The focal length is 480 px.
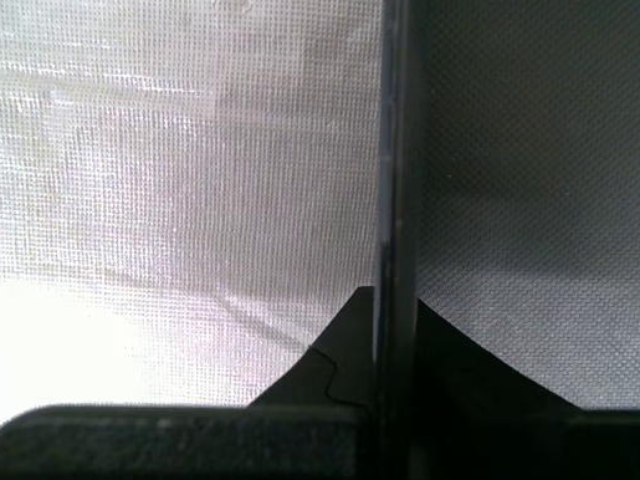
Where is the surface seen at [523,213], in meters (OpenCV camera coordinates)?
(0.045, -0.006, 0.105)

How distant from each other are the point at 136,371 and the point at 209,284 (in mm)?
30

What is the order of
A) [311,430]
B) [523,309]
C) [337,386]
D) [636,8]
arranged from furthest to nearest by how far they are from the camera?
[523,309], [636,8], [337,386], [311,430]

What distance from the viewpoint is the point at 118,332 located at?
118mm

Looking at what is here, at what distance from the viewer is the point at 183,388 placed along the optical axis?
0.12 meters

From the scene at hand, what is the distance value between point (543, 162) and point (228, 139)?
0.225 ft

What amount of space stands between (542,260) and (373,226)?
0.04m

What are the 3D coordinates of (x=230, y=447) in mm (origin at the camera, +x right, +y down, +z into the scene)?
(-6, 15, 35)

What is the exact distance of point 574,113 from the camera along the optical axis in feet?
0.32

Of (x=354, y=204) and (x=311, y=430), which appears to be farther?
(x=354, y=204)

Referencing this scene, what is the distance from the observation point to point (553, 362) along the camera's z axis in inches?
4.55

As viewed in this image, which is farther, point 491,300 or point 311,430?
point 491,300

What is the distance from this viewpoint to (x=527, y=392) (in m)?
0.06

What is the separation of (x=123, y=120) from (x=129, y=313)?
1.79 inches

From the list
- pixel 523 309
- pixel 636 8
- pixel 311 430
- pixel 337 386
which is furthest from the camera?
pixel 523 309

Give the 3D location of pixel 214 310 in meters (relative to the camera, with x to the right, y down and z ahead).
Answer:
(-0.025, 0.017, 0.116)

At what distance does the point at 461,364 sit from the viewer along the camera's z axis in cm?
6.8

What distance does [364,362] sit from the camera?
2.71 inches

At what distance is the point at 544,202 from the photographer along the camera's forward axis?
0.341 ft

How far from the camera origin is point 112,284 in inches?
4.51

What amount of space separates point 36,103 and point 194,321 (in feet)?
0.19

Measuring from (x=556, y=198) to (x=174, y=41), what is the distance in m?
0.09

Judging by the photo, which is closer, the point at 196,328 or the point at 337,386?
the point at 337,386
